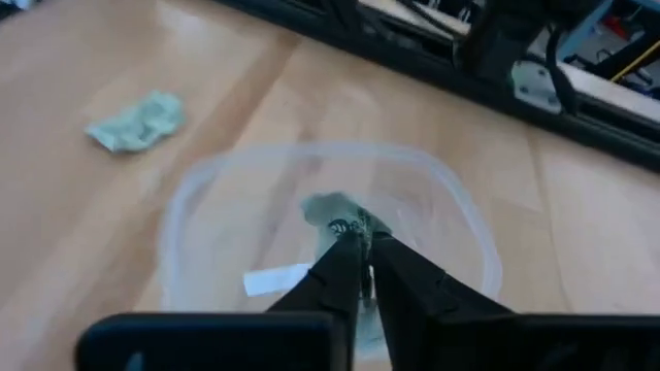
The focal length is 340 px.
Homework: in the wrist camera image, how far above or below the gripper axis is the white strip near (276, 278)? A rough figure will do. 4 cm down
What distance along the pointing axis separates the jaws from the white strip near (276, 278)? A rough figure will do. about 4 cm
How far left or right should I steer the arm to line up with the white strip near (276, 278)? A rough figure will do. 4 cm to the left
